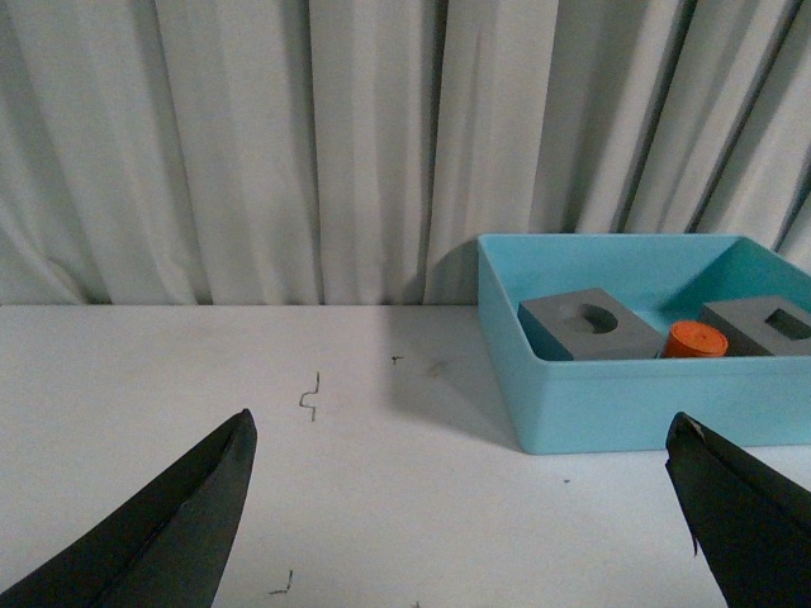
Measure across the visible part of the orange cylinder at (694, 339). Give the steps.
Physical size ≈ 4.9 cm
Endpoints: (668, 339), (726, 339)
Size in pixels = 726 - 668 = 58 px
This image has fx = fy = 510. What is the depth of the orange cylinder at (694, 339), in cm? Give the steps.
Depth = focal length × physical size / size in pixels = 510 × 4.9 / 58 = 43.1 cm
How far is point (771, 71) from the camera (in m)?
0.49
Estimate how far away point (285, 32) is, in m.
0.45
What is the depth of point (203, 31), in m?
0.43
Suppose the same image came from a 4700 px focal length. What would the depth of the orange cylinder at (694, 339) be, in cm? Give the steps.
Depth = focal length × physical size / size in pixels = 4700 × 4.9 / 58 = 397.1 cm
